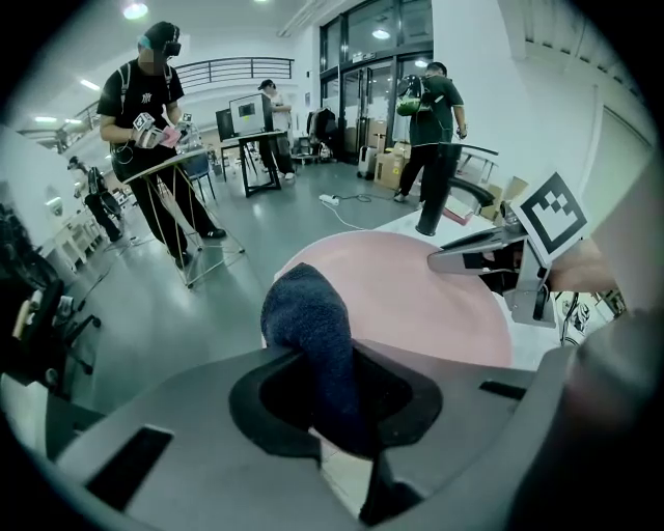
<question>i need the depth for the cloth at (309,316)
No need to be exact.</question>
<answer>~0.1 m</answer>
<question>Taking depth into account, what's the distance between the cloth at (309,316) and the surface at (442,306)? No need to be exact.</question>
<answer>~0.2 m</answer>
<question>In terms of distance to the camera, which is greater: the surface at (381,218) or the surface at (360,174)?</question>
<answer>The surface at (360,174)</answer>
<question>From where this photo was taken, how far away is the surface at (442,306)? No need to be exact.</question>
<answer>~0.2 m</answer>
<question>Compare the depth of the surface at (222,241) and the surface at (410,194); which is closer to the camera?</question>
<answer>The surface at (222,241)</answer>
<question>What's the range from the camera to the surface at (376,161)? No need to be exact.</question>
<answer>~2.4 m</answer>
